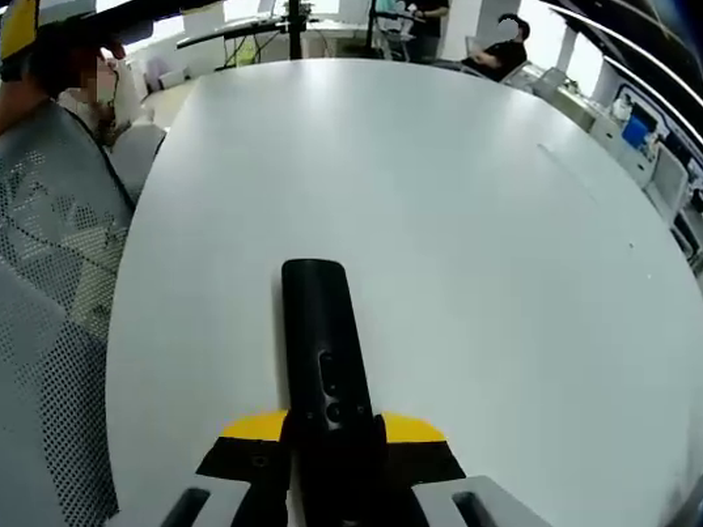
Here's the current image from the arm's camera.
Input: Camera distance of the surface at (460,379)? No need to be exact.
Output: 5 inches
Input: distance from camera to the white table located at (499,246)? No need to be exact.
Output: 8 inches
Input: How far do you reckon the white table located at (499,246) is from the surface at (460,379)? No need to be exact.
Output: 5 inches
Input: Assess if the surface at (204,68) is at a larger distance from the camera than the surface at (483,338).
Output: yes
